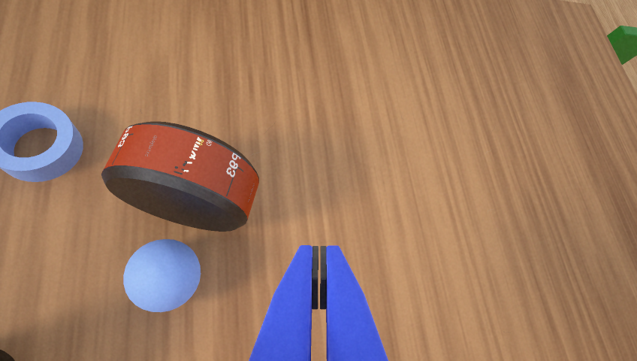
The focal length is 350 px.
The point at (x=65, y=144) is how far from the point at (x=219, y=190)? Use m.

0.125

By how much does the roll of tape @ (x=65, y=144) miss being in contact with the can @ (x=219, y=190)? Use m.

0.043

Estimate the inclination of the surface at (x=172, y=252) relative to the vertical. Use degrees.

55

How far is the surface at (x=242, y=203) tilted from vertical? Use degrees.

28

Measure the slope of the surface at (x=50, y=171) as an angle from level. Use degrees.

90

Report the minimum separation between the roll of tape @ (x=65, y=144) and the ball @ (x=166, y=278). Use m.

0.081

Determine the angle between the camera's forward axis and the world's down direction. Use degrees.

26

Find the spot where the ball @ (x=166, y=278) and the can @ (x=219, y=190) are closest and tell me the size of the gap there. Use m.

0.015

